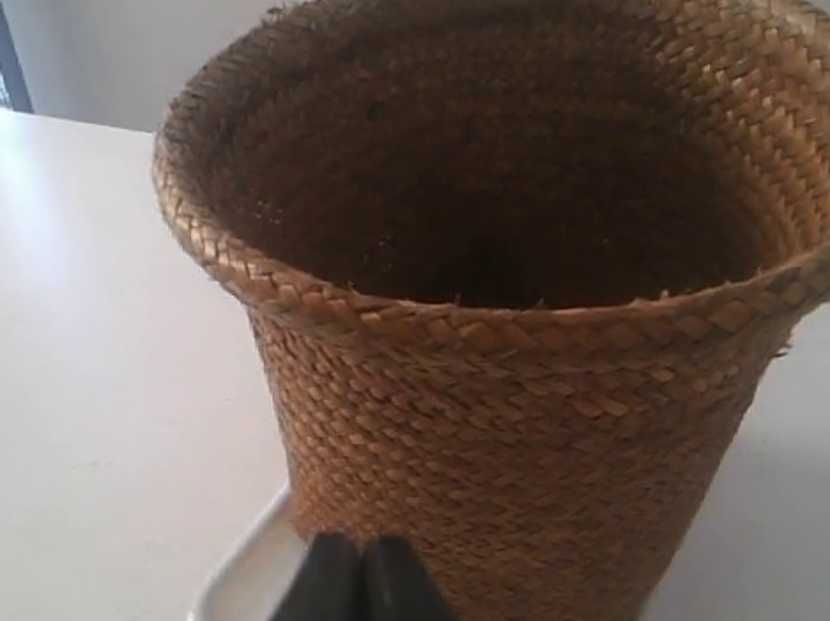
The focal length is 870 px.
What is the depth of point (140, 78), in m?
1.34
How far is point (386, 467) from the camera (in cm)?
30.5
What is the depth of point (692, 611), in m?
0.42
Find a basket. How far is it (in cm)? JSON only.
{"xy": [521, 223], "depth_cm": 47.2}
